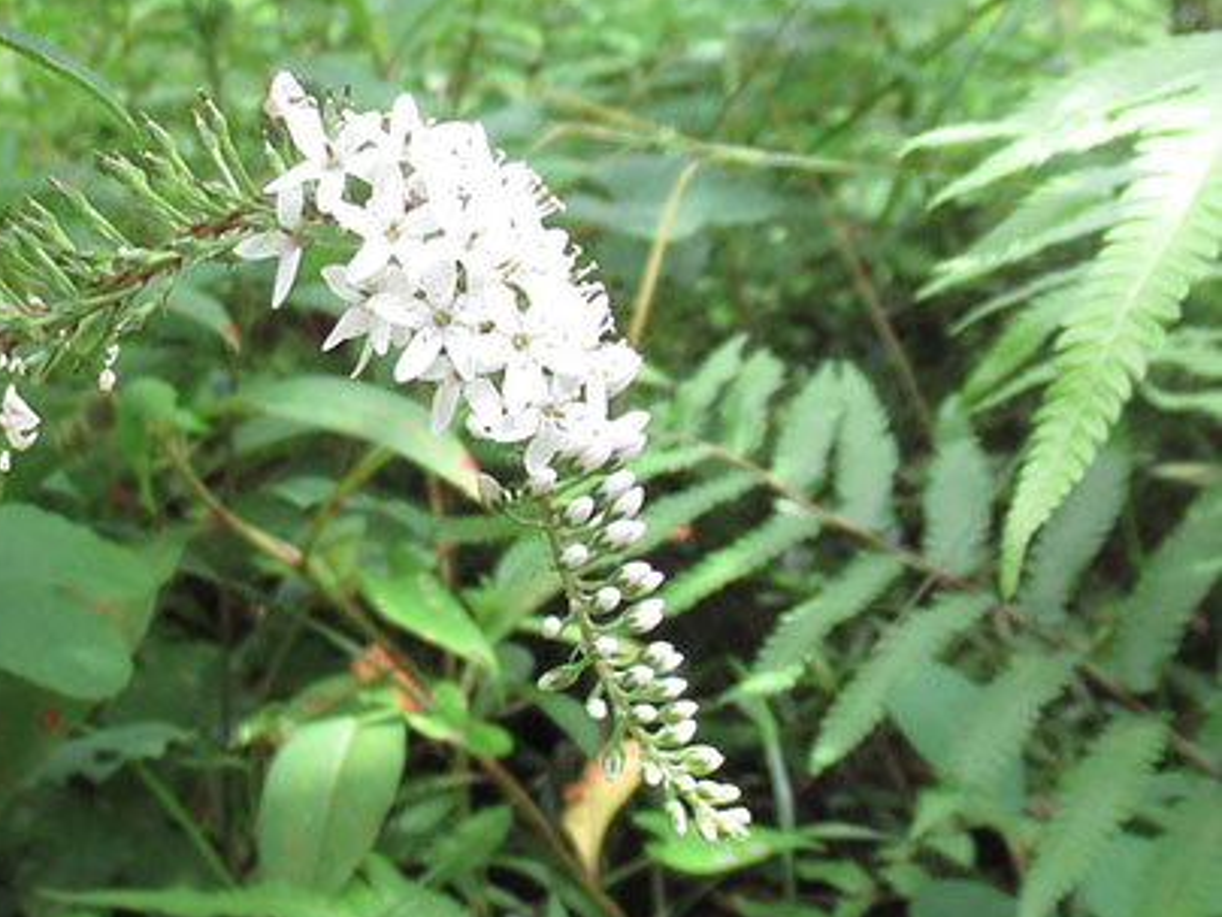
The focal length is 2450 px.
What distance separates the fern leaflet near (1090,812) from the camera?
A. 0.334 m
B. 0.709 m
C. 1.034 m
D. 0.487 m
A
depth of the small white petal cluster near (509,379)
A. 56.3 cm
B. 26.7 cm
B
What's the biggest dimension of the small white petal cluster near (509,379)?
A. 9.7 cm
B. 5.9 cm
A
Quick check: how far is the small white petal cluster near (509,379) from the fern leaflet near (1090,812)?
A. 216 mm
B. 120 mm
B
